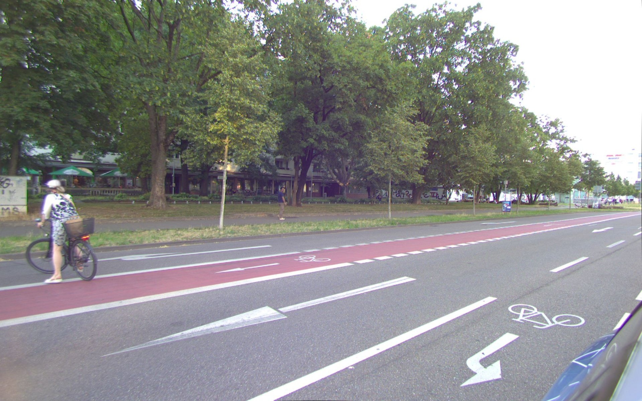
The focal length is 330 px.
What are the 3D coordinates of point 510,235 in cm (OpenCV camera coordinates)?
(782, 150, 1338)

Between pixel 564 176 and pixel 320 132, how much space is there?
34.3 metres

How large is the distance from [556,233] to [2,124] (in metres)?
22.4

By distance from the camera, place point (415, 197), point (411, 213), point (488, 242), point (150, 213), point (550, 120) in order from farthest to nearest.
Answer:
point (550, 120) → point (415, 197) → point (411, 213) → point (150, 213) → point (488, 242)

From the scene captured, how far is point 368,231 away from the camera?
1419 centimetres

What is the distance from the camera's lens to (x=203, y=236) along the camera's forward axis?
35.2 ft

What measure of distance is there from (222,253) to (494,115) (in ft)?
92.5

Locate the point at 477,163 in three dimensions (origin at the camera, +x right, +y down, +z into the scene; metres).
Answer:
(12.40, -2.43, 25.63)

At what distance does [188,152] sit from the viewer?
497 inches

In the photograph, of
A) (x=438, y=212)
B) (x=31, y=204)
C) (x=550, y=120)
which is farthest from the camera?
(x=550, y=120)

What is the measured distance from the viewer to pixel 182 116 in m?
11.3

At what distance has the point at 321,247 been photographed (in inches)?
381

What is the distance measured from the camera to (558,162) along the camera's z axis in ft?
121

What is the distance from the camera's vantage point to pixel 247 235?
1151 cm

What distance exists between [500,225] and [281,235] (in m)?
12.7

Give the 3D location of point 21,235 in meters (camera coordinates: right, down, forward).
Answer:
(-8.62, 1.10, 9.71)

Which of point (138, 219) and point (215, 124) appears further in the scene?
point (138, 219)

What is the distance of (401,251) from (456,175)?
2435cm

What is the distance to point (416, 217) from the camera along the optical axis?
2188 centimetres

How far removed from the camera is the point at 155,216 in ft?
50.3

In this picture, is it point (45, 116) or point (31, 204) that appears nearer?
point (45, 116)

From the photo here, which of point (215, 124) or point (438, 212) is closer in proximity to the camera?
point (215, 124)

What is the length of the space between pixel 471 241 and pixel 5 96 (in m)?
15.5
